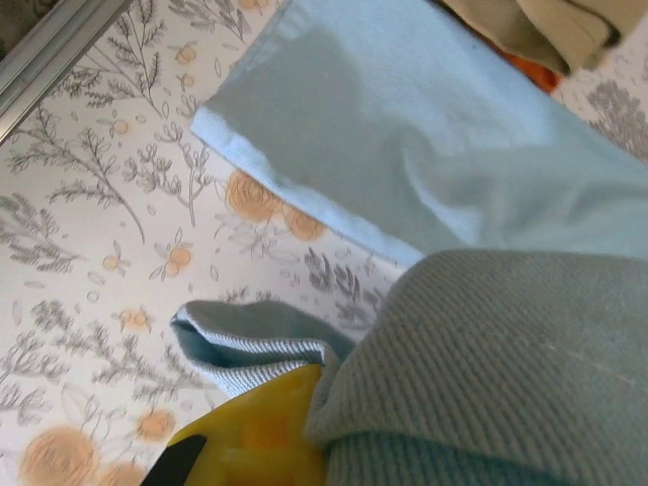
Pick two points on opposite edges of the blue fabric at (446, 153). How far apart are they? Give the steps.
Real span: about 17.3 cm
Edges: (372, 249), (511, 69)
Span in the image = sqrt((511 - 372)^2 + (249 - 69)^2) = 227 px
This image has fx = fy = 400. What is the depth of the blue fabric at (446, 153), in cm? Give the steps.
Distance = focal length * real span / span in the image = 400 * 17.3 / 227 = 30.5 cm
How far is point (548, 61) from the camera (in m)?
0.247
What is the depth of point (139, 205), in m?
0.256
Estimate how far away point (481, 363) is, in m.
0.073
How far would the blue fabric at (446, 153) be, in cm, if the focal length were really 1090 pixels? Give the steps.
Distance = focal length * real span / span in the image = 1090 * 17.3 / 227 = 83.1 cm
